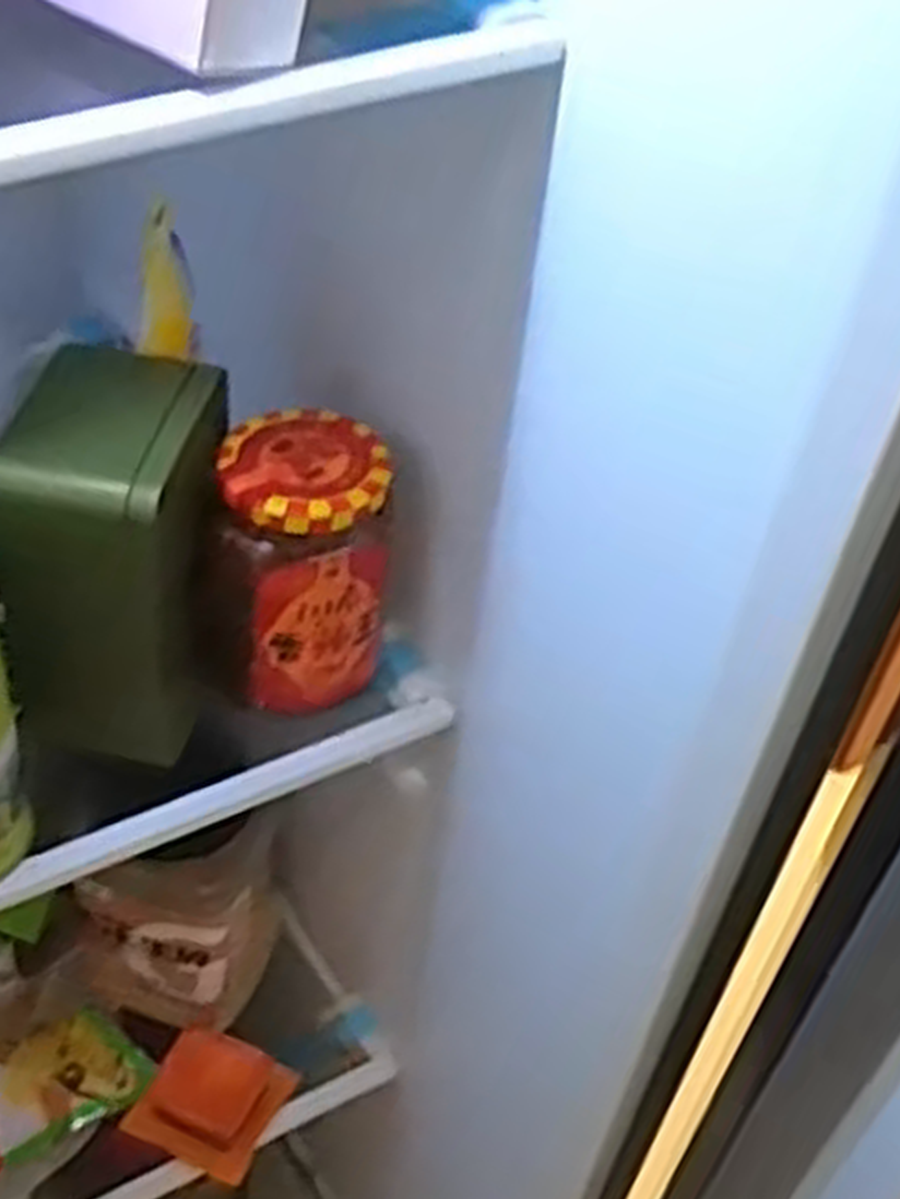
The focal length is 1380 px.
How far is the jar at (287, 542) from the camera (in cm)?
54.6
